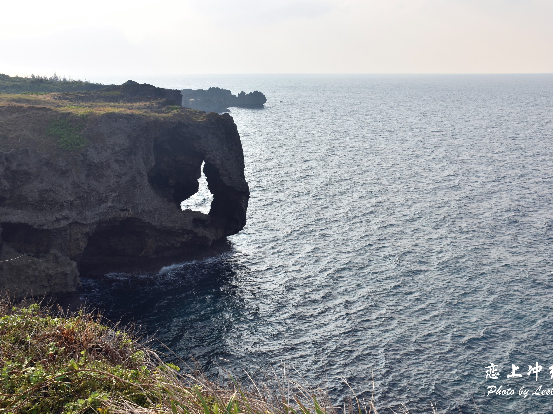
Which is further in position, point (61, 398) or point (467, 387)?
point (467, 387)

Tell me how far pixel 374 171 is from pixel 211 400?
6692 centimetres

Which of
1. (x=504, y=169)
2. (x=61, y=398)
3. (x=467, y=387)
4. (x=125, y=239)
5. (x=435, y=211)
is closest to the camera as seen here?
(x=61, y=398)

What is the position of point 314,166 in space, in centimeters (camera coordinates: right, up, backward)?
(680, 729, -7590)

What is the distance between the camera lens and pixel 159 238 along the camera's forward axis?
39.6 m

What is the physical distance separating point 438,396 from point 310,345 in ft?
26.7

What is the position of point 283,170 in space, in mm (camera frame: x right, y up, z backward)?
(1114, 6384, -73494)

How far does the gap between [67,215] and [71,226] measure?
1.03m

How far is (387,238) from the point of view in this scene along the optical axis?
4492 centimetres

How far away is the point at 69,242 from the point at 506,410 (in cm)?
3176

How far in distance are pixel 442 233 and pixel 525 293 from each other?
12.5m

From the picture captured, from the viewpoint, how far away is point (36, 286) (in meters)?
29.3

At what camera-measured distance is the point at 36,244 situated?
3226 cm

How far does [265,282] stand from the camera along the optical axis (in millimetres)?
36955

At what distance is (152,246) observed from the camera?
129 ft

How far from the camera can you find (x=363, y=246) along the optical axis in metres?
43.4

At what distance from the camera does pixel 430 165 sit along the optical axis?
75948mm

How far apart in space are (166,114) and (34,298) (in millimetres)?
21275

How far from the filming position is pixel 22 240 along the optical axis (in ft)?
105

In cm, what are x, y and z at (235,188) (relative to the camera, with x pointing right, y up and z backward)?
(-420, 190, -4331)

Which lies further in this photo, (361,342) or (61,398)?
(361,342)

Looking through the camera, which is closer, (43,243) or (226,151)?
(43,243)

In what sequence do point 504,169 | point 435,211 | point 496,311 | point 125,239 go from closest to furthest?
1. point 496,311
2. point 125,239
3. point 435,211
4. point 504,169
